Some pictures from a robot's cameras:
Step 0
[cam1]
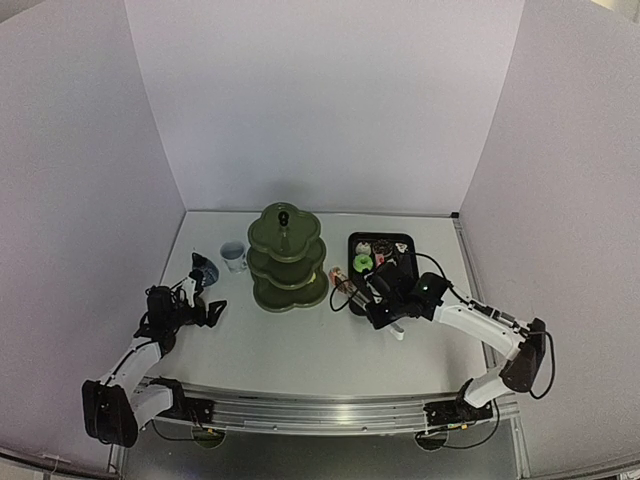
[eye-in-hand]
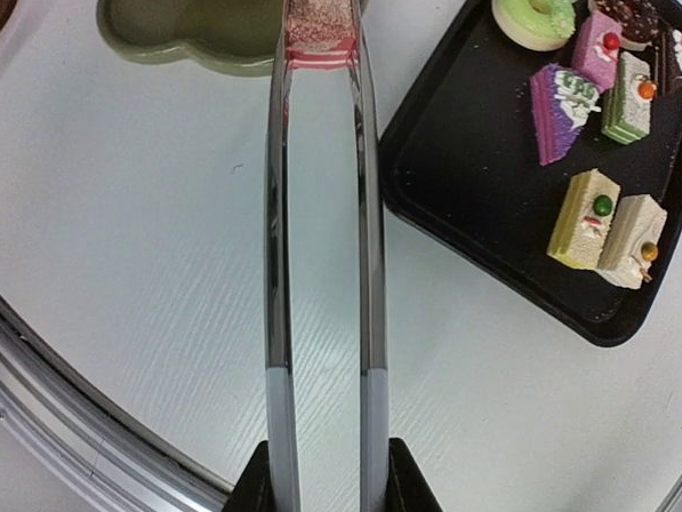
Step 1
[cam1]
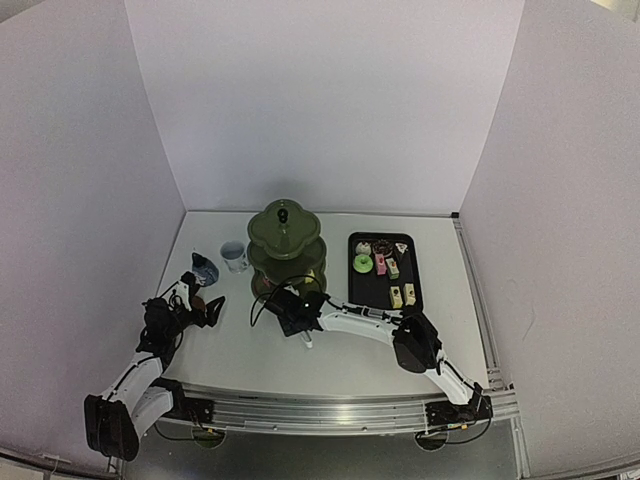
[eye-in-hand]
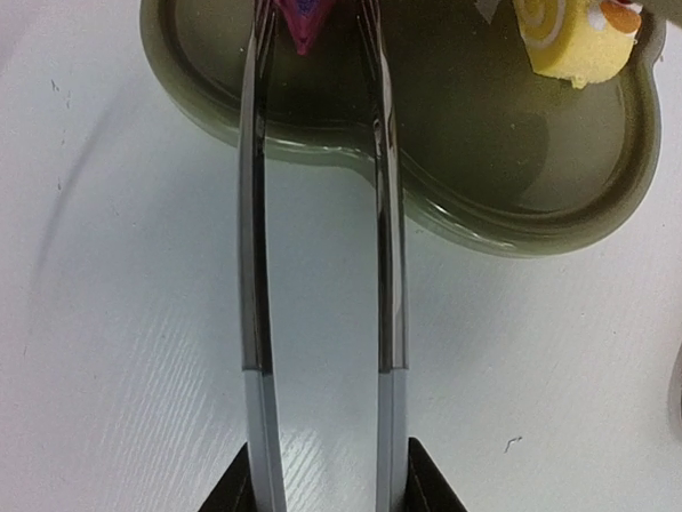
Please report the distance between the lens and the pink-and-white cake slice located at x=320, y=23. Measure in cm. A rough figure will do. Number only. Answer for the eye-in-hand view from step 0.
11
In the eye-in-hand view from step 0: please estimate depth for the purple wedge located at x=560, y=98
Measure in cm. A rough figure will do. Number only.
23
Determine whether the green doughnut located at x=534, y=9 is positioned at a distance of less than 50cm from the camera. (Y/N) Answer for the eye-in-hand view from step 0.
Y
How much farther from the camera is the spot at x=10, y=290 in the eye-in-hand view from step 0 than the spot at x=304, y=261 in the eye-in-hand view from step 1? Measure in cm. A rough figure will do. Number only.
14
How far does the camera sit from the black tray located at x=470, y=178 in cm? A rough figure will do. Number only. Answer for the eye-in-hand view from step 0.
26
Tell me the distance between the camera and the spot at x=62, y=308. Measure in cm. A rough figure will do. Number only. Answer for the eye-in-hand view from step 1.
14
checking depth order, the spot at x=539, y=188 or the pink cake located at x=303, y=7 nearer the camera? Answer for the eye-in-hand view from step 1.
pink cake located at x=303, y=7
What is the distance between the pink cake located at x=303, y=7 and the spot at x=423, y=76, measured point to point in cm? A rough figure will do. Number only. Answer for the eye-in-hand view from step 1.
6
